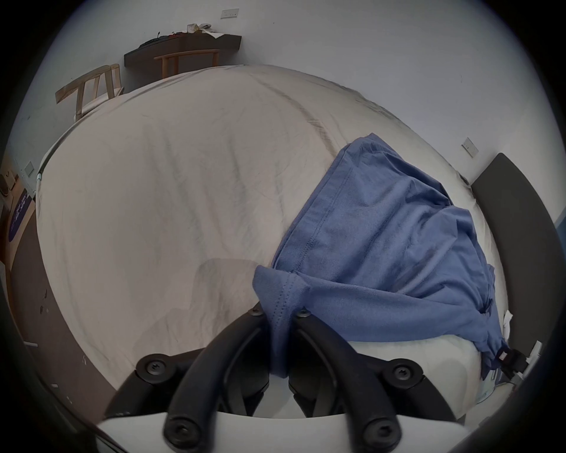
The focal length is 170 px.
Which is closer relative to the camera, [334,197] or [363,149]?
[334,197]

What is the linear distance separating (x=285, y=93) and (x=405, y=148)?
42.9 cm

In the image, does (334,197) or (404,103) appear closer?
(334,197)

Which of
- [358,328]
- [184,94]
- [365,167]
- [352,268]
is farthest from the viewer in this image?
[184,94]

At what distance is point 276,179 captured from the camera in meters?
0.18

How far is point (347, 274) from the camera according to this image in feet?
0.43

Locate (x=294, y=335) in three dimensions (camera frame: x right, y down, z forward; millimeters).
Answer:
(6, 56, 76)

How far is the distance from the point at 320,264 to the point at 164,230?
0.13 metres

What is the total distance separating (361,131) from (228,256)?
1.399ft

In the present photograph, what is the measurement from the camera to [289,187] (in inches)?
6.92

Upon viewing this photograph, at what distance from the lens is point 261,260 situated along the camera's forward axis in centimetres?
12.8

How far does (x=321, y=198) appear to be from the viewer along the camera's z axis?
17.6 centimetres

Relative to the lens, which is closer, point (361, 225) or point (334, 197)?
point (361, 225)

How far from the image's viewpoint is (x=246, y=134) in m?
0.21

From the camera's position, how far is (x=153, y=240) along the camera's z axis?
0.11 meters

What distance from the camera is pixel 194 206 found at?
0.449 feet

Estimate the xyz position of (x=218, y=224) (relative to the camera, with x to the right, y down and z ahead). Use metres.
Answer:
(-0.055, -0.003, 0.135)

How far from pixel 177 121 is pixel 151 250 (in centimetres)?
22.5

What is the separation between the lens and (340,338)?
6.4 cm

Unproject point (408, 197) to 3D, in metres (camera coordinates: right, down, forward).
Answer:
(0.193, -0.046, 0.211)

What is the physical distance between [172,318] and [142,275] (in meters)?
0.04

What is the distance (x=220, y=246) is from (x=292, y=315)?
76 mm

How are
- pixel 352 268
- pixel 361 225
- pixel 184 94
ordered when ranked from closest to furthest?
pixel 352 268 < pixel 361 225 < pixel 184 94
